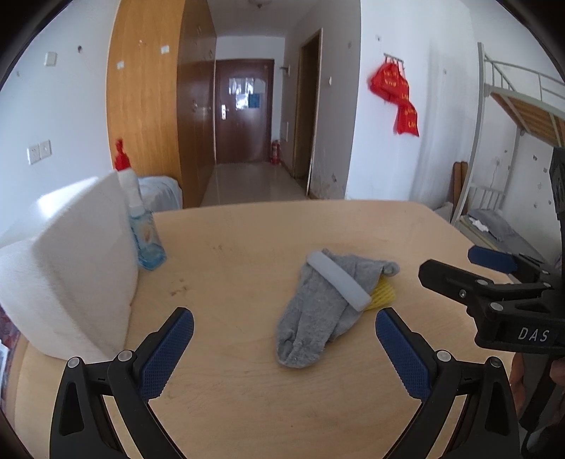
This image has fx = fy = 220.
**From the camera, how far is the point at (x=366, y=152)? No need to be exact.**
~1.5 m

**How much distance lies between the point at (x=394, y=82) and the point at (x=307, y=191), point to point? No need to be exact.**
~1.6 m

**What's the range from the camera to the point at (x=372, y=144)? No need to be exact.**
~1.5 m

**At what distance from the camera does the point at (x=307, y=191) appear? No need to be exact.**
~2.5 m

